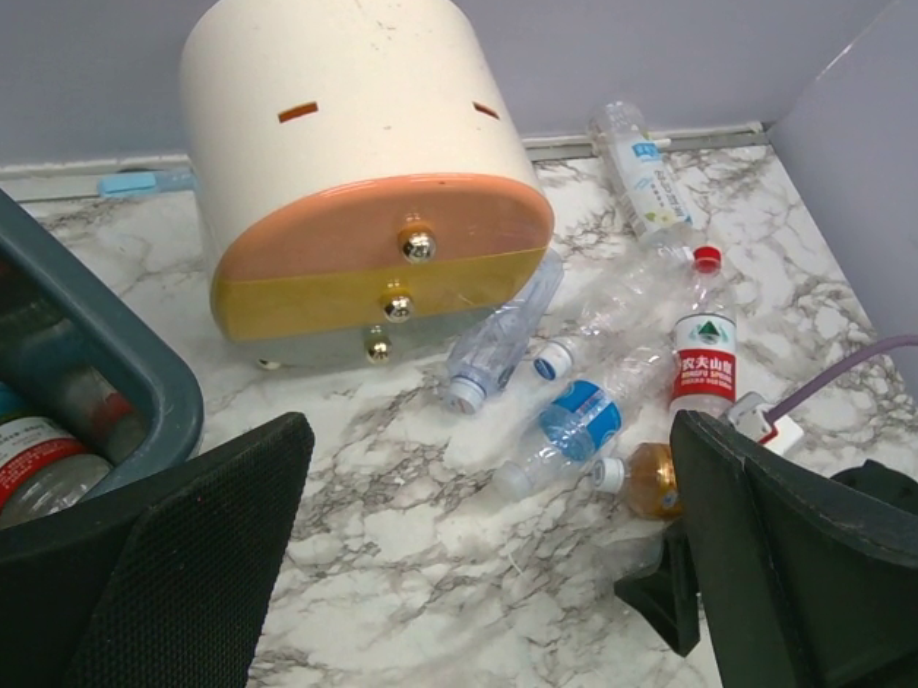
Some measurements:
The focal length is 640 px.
In the image, to move the orange bottle @ [636, 479] to the marble @ [443, 589], is the direction down or up? Answer: down
Which side of the marble @ [443, 589] are the jaws on in the picture, left or right? Answer: right
Across the image, toward the orange bottle @ [636, 479], which way does the marble @ [443, 589] need to go? Left or right? Answer: right
